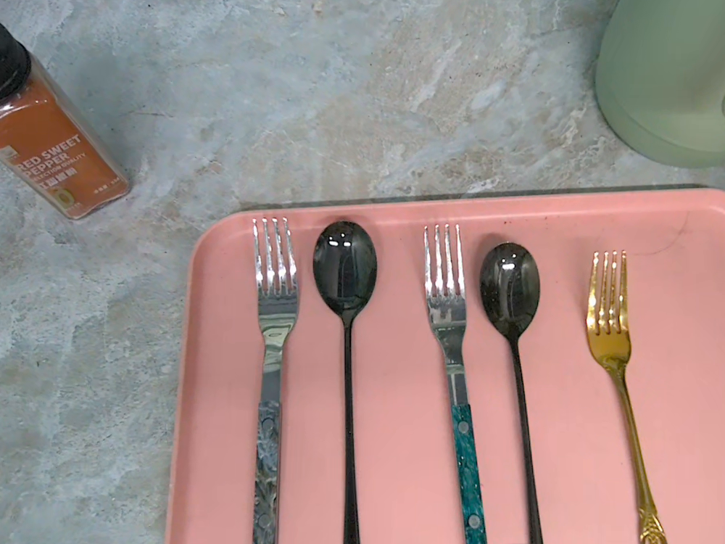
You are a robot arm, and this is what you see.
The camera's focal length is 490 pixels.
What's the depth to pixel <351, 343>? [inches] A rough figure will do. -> 12
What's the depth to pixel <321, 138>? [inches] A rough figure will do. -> 14
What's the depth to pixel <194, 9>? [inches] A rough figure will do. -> 17
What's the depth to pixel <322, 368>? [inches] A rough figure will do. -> 12
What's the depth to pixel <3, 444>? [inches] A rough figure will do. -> 12
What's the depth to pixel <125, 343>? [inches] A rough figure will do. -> 12
